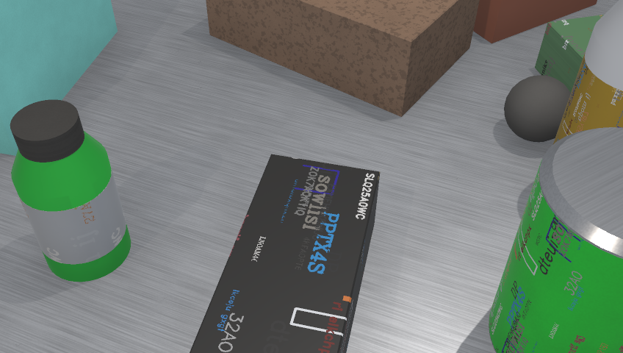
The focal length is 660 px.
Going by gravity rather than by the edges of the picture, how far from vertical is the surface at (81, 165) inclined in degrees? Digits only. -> 28
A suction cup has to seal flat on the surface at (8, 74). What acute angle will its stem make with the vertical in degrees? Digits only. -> 90
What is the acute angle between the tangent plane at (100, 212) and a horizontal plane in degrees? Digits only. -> 90
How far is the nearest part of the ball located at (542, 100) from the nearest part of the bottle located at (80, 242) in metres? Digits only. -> 0.244
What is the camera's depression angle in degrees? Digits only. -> 44
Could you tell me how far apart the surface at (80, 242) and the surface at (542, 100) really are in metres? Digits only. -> 0.280
